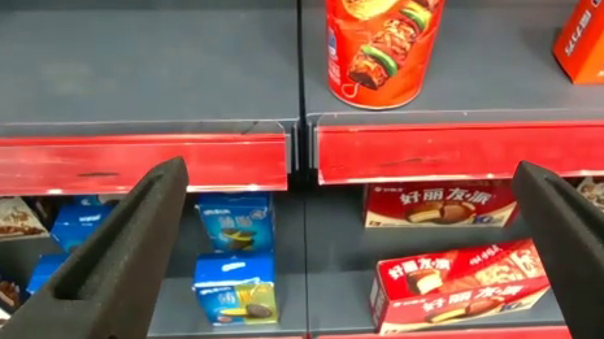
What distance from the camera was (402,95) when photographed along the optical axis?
275 mm

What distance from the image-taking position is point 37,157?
0.939 ft

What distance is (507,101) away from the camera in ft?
0.915

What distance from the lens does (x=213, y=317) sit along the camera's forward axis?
523mm

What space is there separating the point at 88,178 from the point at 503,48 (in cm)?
31.1

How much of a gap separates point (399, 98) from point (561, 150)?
11.7 cm

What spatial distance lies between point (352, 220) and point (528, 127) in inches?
15.22

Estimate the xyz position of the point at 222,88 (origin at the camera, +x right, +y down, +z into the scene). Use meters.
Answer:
(-0.054, -0.055, 0.298)

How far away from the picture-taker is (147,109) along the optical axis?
0.289 m

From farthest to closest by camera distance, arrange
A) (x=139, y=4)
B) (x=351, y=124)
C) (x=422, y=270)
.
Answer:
1. (x=422, y=270)
2. (x=139, y=4)
3. (x=351, y=124)

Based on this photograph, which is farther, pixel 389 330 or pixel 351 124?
pixel 389 330

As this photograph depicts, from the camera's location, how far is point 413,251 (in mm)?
598

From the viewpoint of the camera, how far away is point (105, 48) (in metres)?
0.332

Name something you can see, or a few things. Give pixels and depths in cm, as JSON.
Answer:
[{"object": "red tub", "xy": [383, 24], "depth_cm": 24.4}]

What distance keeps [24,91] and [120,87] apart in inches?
2.59

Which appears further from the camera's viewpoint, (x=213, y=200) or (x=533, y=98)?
(x=213, y=200)

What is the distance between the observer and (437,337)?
536mm

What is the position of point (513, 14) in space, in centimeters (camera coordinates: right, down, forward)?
(17.4, -12.7, 34.2)
